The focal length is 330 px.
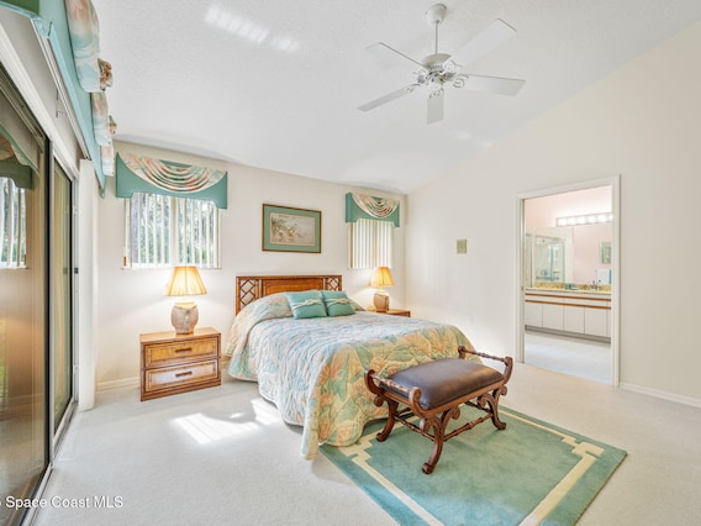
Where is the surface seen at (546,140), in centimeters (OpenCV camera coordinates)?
(240, -150, 407)

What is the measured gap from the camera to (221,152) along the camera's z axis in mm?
3822

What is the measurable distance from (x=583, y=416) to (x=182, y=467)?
10.1 ft

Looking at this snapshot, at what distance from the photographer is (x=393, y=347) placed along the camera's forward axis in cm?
270

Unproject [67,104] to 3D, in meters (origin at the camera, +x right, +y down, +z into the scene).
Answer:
(-1.70, -0.95, 1.99)

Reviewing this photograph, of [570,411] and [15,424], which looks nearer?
[15,424]

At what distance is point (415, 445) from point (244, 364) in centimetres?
196

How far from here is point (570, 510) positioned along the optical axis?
5.58 feet

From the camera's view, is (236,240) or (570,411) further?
(236,240)

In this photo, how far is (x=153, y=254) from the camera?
11.7 feet

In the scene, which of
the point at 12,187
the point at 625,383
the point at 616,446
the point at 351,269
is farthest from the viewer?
the point at 351,269

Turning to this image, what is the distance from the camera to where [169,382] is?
3.19m

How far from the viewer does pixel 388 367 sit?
2621mm

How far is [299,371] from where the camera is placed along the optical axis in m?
2.54

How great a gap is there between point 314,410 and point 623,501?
5.84ft

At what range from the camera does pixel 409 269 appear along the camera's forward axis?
586 centimetres

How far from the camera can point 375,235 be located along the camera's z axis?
551 cm

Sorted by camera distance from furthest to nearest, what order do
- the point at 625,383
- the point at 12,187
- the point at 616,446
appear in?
the point at 625,383, the point at 616,446, the point at 12,187

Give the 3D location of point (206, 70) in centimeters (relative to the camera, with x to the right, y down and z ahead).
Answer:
(-115, -153, 265)

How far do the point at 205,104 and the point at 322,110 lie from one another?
1.10 metres

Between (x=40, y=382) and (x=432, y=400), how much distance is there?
7.53 ft

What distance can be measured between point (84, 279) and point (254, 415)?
1.84m
